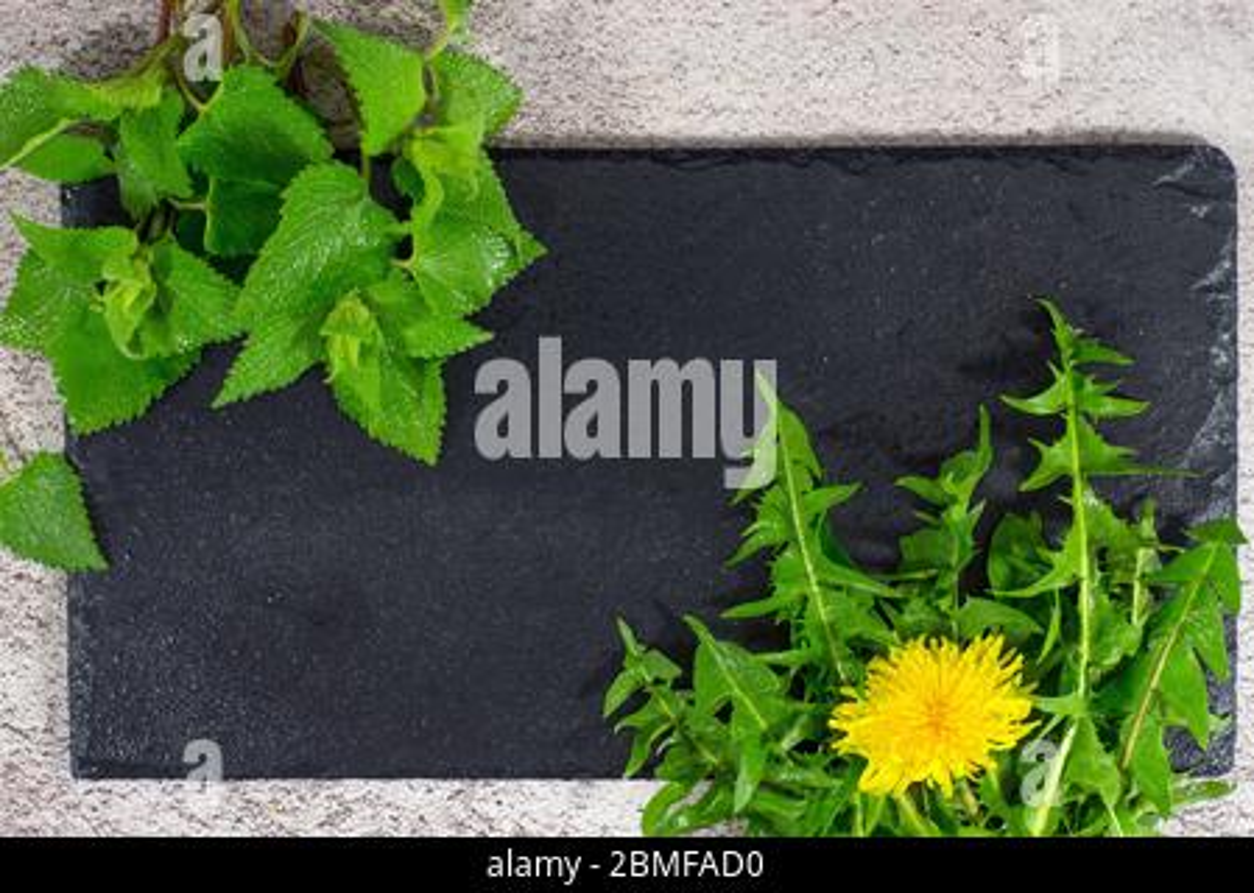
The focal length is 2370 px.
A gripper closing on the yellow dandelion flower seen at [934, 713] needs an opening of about 4.2 cm.
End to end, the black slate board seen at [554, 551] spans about 28.8 cm.
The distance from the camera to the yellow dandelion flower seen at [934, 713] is 50.1 cm.
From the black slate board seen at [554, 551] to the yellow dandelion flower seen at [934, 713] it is 9.8 cm.
